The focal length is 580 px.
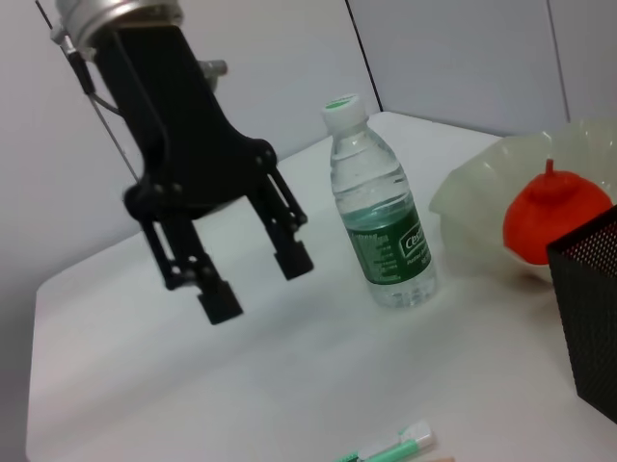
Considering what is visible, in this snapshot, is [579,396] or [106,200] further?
[106,200]

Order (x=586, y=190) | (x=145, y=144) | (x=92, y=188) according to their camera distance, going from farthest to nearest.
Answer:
(x=92, y=188), (x=586, y=190), (x=145, y=144)

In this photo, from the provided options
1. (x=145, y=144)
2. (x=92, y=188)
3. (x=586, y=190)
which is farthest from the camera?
(x=92, y=188)

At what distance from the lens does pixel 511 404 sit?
0.367 m

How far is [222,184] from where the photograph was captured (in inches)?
12.90

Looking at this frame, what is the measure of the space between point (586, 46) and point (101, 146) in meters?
0.627

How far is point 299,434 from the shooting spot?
1.340 feet

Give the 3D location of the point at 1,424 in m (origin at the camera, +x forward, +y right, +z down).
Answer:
(0.902, -0.481, 0.296)

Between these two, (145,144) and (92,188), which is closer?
(145,144)

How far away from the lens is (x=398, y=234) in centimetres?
45.2

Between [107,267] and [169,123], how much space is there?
53.7cm

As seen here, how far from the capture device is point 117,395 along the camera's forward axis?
0.530 metres

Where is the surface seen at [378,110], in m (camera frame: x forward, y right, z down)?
(0.966, 0.105, -0.202)

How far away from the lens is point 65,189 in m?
0.833

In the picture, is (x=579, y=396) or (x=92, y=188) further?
(x=92, y=188)

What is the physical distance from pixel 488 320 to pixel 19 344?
0.722 meters

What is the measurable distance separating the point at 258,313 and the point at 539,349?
264 mm

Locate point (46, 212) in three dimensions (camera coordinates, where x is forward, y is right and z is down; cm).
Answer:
(83.3, -37.9, -2.8)

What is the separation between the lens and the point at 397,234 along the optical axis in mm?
452

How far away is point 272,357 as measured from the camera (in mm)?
496

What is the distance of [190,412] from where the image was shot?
47.2 centimetres

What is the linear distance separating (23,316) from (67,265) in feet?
0.320

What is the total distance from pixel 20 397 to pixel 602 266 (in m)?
0.869
